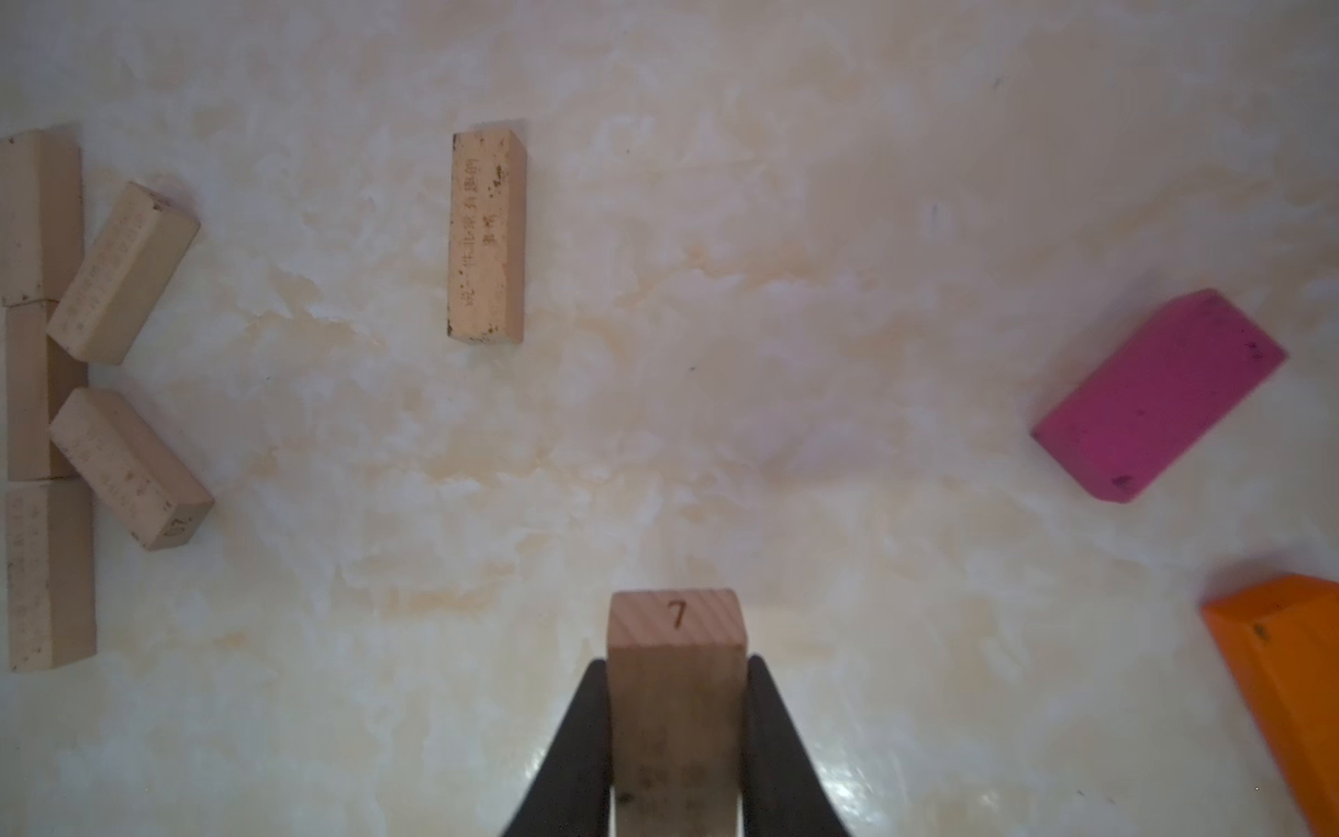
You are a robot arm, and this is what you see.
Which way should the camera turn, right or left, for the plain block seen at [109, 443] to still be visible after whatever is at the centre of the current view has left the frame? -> left
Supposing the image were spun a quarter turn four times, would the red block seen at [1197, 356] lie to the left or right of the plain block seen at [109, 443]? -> right
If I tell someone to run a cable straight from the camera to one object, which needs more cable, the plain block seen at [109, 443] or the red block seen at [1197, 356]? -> the plain block
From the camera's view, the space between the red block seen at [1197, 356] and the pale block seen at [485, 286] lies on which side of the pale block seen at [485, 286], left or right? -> right
